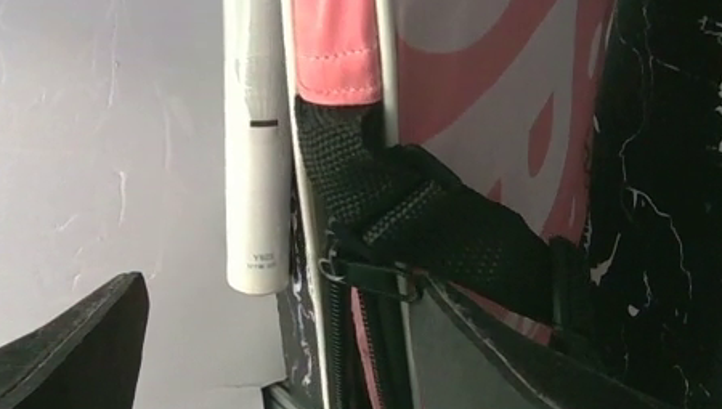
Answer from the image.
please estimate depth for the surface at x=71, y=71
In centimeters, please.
Roughly 70.3 centimeters from the viewpoint.
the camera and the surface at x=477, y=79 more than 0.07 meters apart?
Yep
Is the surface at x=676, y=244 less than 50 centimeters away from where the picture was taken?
Yep
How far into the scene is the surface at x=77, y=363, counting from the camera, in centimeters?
Looks like 9.5 centimeters.
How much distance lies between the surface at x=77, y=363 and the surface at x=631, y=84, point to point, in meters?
Just about 0.305 meters.
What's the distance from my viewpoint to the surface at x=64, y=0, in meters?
Around 0.692 meters.
